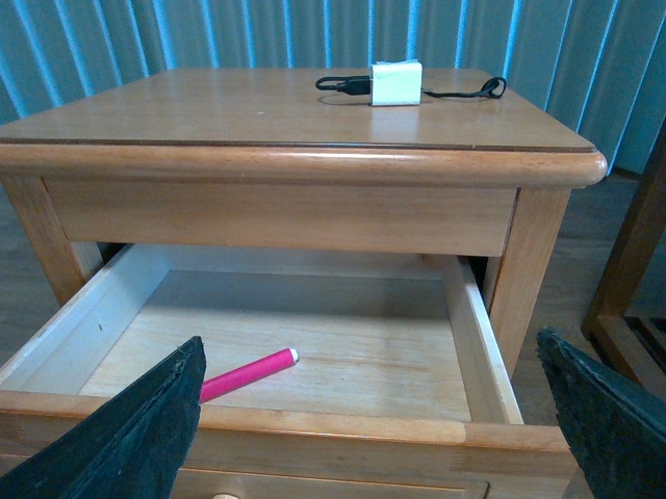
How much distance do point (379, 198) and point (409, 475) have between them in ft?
0.610

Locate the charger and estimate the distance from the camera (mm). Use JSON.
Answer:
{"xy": [395, 82], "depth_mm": 385}

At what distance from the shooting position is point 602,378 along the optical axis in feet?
0.267

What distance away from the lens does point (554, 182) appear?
0.285 meters

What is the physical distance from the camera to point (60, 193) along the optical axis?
0.338 metres

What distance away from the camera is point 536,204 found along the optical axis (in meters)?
0.304

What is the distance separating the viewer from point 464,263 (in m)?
0.395

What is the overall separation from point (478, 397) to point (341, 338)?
0.150m

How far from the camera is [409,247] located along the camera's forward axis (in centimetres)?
33.7

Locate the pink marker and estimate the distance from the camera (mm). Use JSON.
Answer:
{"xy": [248, 375], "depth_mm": 366}

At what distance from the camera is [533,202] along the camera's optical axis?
30.4 centimetres

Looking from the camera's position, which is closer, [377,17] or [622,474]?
[622,474]

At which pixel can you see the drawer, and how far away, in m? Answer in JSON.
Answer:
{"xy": [481, 348], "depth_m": 0.316}

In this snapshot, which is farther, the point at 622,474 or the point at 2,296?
the point at 2,296

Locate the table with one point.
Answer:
(209, 109)

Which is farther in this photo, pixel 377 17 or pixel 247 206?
pixel 377 17

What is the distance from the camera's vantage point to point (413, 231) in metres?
0.327

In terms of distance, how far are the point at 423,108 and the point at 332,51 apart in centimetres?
108.3

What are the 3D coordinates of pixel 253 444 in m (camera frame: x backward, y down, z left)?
(-0.233, 0.107, 0.045)

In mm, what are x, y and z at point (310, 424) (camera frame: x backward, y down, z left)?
(-223, 92, 12)

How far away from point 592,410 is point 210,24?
1.377 metres
